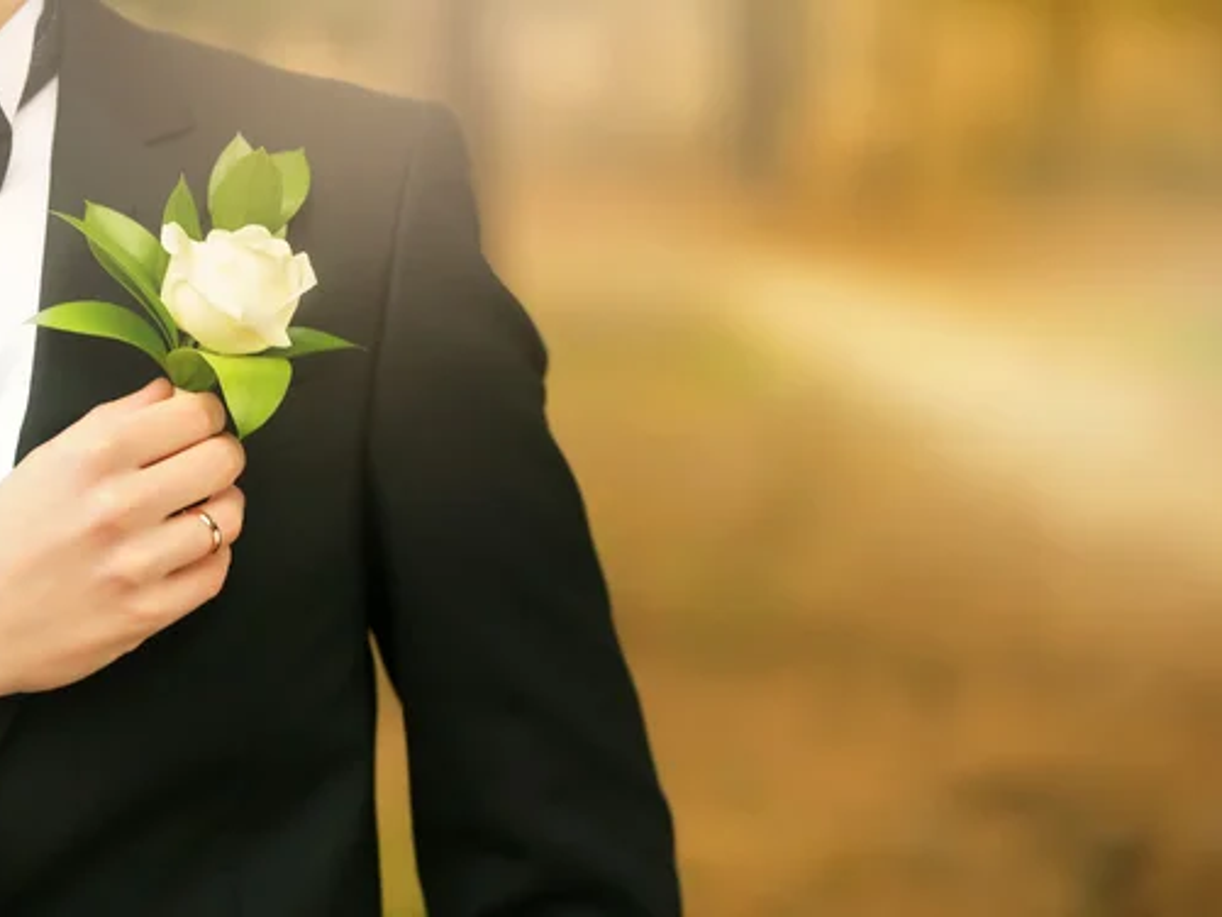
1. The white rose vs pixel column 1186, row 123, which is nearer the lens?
Between the white rose and pixel column 1186, row 123, the one more in the foreground is the white rose.
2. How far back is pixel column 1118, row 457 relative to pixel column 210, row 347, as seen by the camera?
Relative to the camera, pixel column 1118, row 457 is deeper than pixel column 210, row 347 by 6.3 in.
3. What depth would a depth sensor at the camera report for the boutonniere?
Relative to the camera, the boutonniere sits at a depth of 37.7 in.
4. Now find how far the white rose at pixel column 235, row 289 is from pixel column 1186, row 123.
The distance from pixel column 1186, row 123 to the white rose at pixel column 235, row 289 is 18.3 in.
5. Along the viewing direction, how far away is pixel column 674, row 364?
The z-distance from the camera to pixel column 674, row 364 is 44.1 in.
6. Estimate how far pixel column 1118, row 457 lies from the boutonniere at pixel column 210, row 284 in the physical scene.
In the real scene, the boutonniere at pixel column 210, row 284 and pixel column 1118, row 457 are separated by 17.2 in, point to point.
